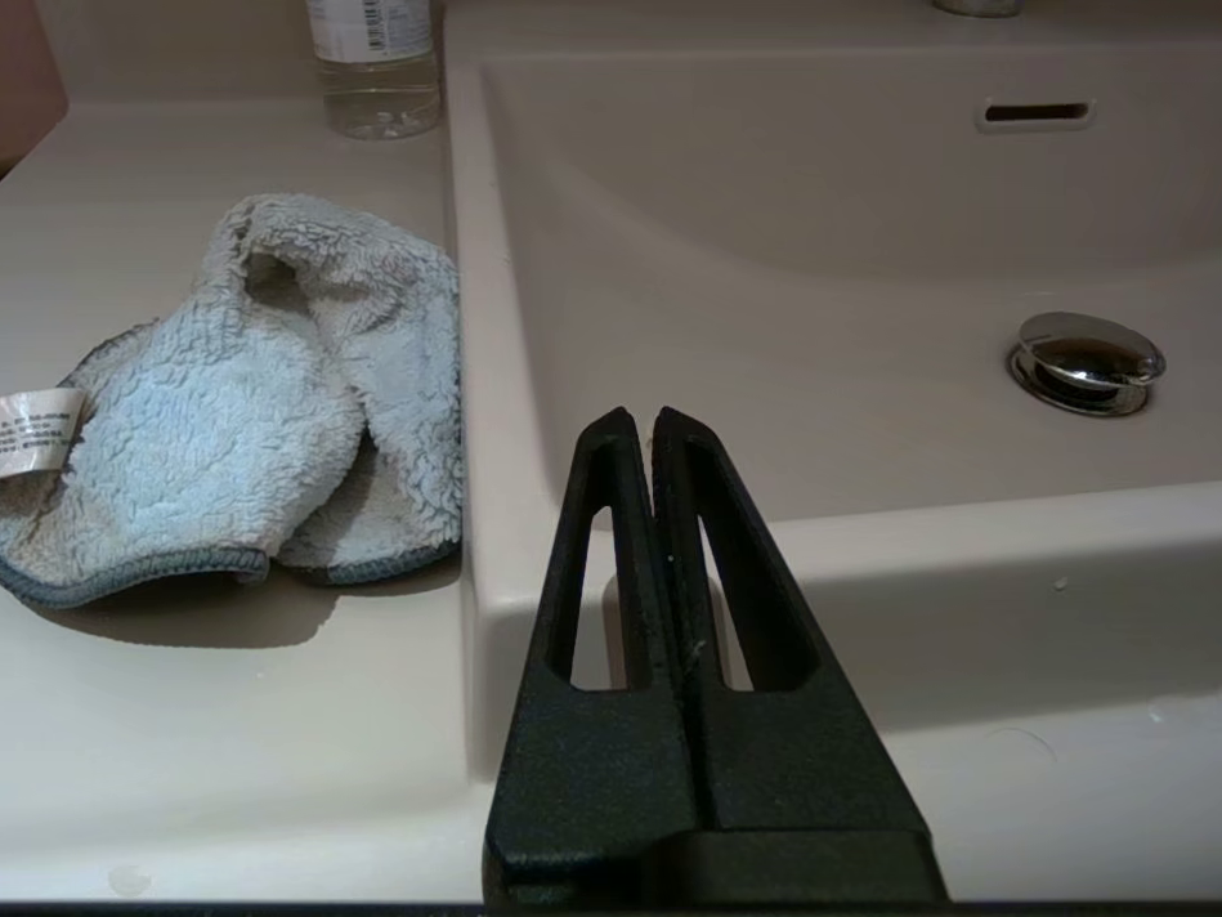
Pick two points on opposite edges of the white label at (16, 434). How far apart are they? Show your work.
True span: about 2.0 cm
Endpoints: (10, 394), (23, 472)
Span in the image = sqrt((23 - 10)^2 + (472 - 394)^2) = 79 px
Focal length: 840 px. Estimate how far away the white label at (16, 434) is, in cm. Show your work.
Distance = focal length * true span / span in the image = 840 * 2.0 / 79 = 21.3 cm
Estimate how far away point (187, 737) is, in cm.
19.1
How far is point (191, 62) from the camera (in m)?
0.48
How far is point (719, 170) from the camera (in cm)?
42.6
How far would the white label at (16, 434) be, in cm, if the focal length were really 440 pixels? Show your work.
Distance = focal length * true span / span in the image = 440 * 2.0 / 79 = 11.1 cm
